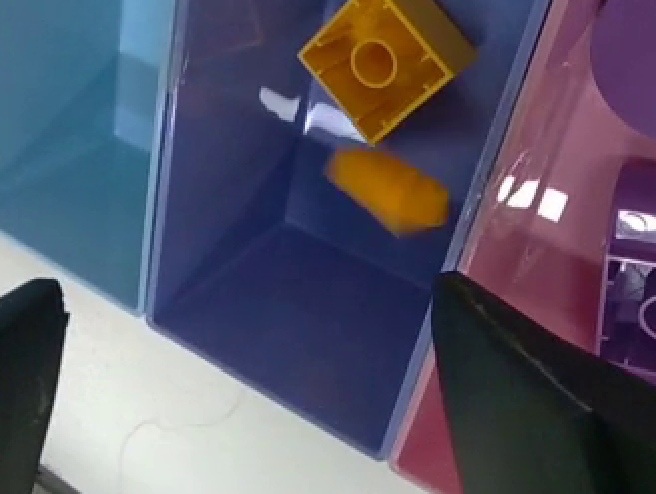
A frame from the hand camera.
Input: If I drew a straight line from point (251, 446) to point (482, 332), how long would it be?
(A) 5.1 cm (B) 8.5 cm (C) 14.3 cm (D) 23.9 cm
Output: (D)
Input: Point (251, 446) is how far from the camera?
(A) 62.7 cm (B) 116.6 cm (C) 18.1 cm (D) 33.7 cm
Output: (D)
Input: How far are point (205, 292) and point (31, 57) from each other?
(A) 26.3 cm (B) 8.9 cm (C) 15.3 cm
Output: (B)
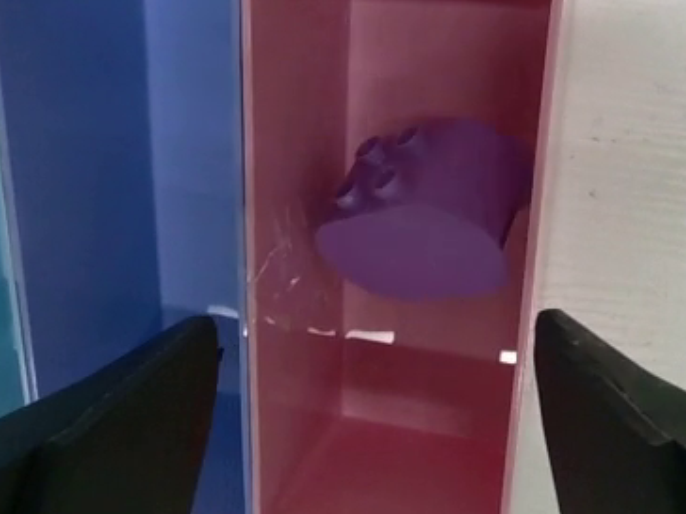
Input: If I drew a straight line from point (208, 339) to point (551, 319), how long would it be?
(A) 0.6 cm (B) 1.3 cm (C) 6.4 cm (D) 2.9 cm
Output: (C)
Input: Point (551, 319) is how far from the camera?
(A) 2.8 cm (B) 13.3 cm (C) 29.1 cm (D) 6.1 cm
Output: (B)
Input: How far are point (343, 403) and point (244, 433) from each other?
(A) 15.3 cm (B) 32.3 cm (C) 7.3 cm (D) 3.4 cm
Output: (C)
